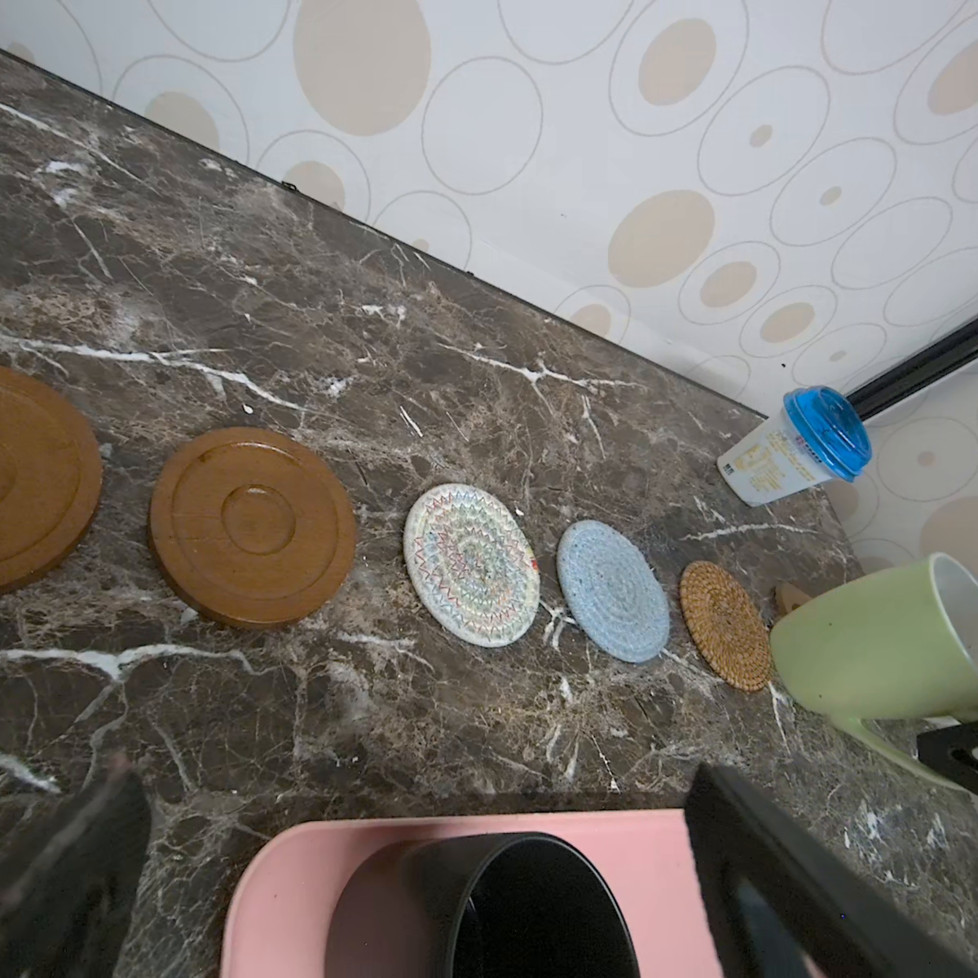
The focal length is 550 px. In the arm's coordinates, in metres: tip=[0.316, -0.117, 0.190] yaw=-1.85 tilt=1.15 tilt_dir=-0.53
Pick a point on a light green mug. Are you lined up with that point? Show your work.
Light green mug: at (888, 642)
Going straight down, the gripper lands at: (203, 858)
Offset right in the picture ≈ 0.331 m
Offset up in the picture ≈ 0.100 m
Picture right, in the arm's axes = (cos(yaw), sin(yaw)) = (cos(-1.85), sin(-1.85)) = (-0.276, -0.961)
Picture up, in the arm's axes = (-sin(yaw), cos(yaw)) = (0.961, -0.276)
Move = offset right * picture right + offset up * picture up = 0.331 * (-0.276, -0.961) + 0.100 * (0.961, -0.276) = (0.005, -0.346) m
New position = tip + move = (0.316, -0.117) + (0.005, -0.346) = (0.321, -0.463) m
Length of the move = sqrt(0.005^2 + (-0.346)^2) = 0.346 m
Lined up (within 0.02 m)? 0.346 >= 0.02, so no
